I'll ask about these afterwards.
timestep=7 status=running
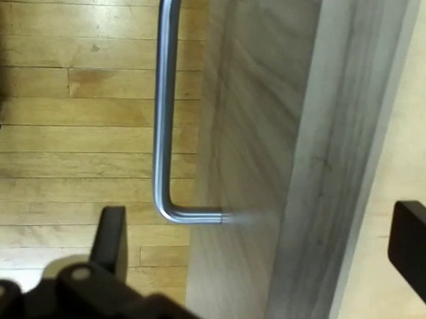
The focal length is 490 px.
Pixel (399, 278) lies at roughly 29.8 centimeters from the camera.
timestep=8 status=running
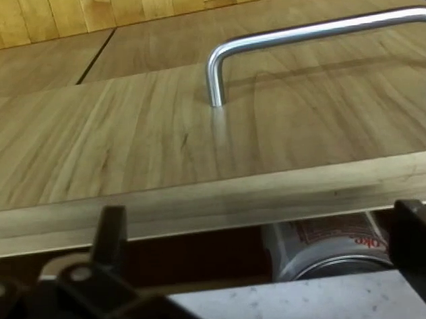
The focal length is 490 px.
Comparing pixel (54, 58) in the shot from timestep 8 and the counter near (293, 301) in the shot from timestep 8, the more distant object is pixel (54, 58) in the shot from timestep 8.
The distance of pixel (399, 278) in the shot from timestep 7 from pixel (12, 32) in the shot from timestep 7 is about 85.5 centimeters.
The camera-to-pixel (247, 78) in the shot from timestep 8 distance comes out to 27.5 centimeters.
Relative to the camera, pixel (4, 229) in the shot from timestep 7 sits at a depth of 108.4 centimeters.
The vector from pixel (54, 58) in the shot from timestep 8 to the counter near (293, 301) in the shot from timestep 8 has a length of 63.7 centimeters.
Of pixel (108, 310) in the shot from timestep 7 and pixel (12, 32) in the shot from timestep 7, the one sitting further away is pixel (12, 32) in the shot from timestep 7.
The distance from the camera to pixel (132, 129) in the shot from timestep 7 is 103.2 centimeters.
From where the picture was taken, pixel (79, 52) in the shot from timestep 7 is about 95.6 centimeters away.
